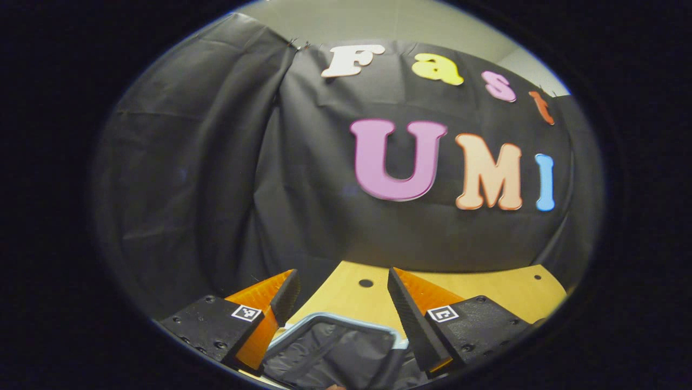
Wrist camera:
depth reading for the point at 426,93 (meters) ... 0.484
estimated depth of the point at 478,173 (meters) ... 0.470
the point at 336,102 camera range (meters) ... 0.568
